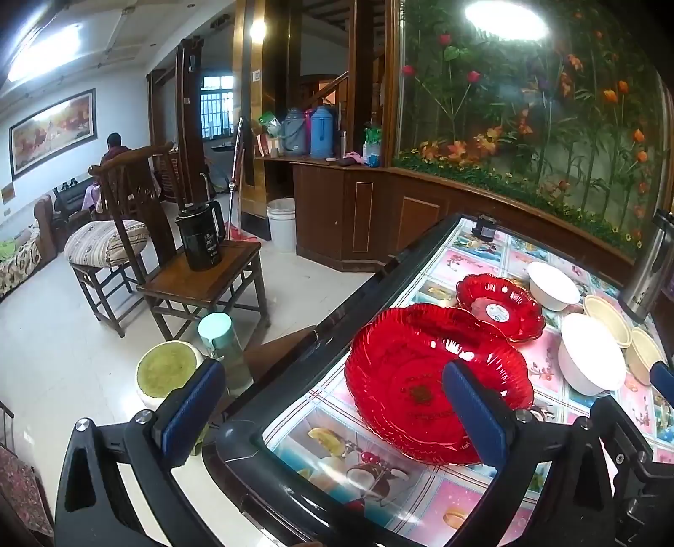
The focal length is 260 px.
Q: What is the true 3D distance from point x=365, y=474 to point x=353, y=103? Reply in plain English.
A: From point x=365, y=474 to point x=353, y=103 it is 1671 mm.
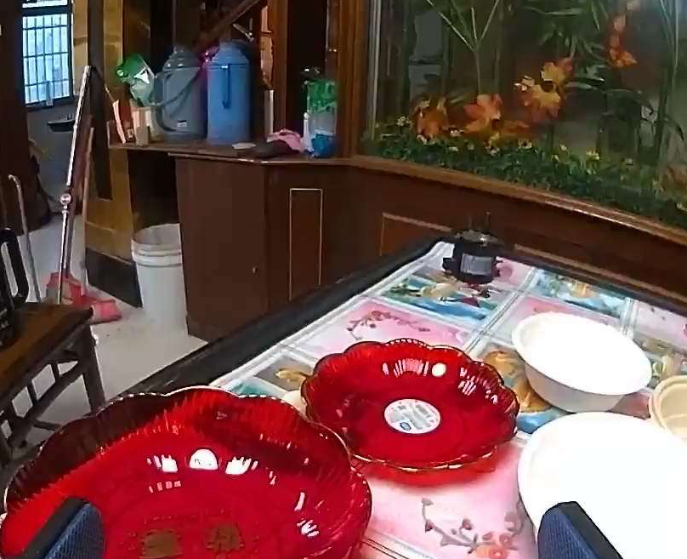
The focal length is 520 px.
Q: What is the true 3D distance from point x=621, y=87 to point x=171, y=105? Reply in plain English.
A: From point x=621, y=87 to point x=171, y=105 it is 1442 mm.
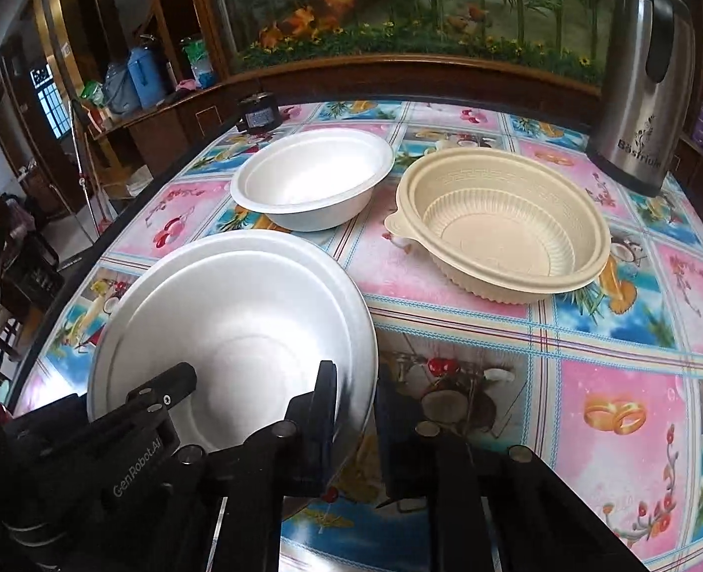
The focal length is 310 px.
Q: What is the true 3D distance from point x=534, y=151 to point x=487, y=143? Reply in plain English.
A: From point x=534, y=151 to point x=487, y=143 it is 63 mm.
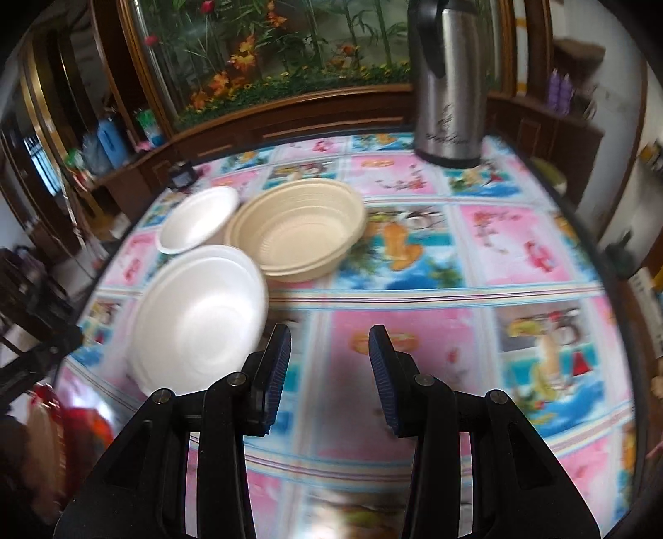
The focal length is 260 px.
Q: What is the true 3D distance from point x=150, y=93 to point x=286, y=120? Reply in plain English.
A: From point x=150, y=93 to point x=286, y=120 it is 816 mm.
